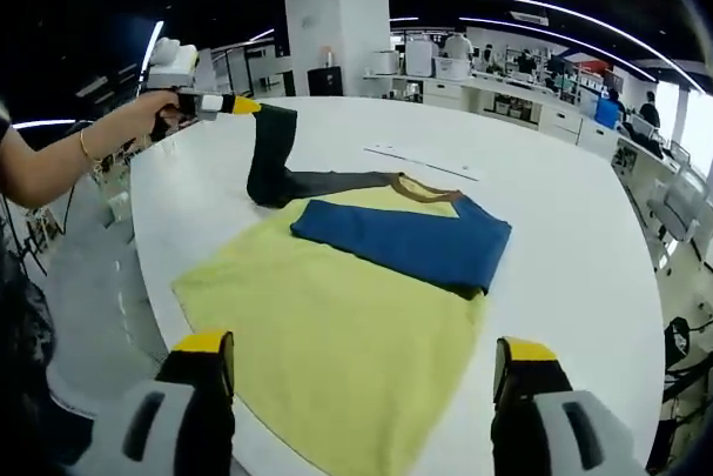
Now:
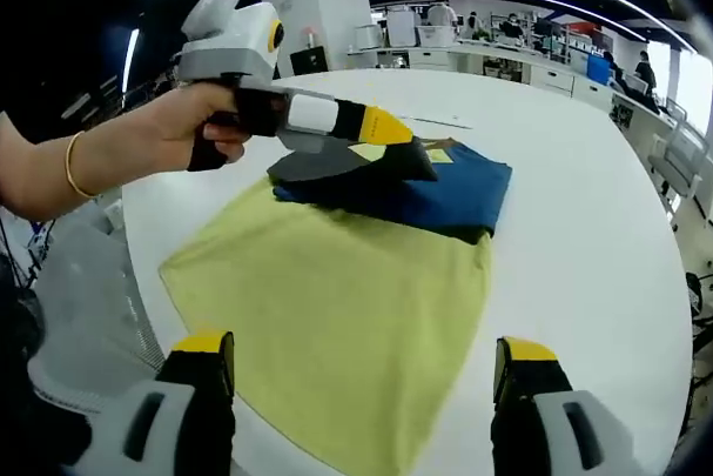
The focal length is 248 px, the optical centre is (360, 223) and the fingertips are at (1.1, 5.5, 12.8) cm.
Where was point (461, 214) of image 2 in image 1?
[460, 272]
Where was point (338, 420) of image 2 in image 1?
[339, 436]
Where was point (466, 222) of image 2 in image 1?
[464, 280]
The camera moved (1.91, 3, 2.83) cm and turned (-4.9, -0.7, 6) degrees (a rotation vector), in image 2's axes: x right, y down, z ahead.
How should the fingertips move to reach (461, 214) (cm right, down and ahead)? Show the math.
Match in image 1: (460, 272)
Lens distortion: too large to triangulate
Depth by eye ≈ 25.0 cm
Right of the camera ≈ 10.8 cm
Down from the camera ≈ -0.9 cm
Offset = (right, down, depth) - fingertips = (10.8, -0.9, 25.0) - (1.1, 5.5, 12.8) = (9.7, -6.4, 12.2) cm
Is that point where the fingertips would close? no
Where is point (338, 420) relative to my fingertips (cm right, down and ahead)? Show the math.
Match in image 1: (339, 436)
Lens distortion: too large to triangulate
Depth by eye ≈ 13.4 cm
Right of the camera ≈ -1.5 cm
Down from the camera ≈ 13.9 cm
Offset = (right, down, depth) - fingertips = (-1.5, 13.9, 13.4) - (1.1, 5.5, 12.8) = (-2.6, 8.4, 0.6) cm
Is that point where the fingertips would close? no
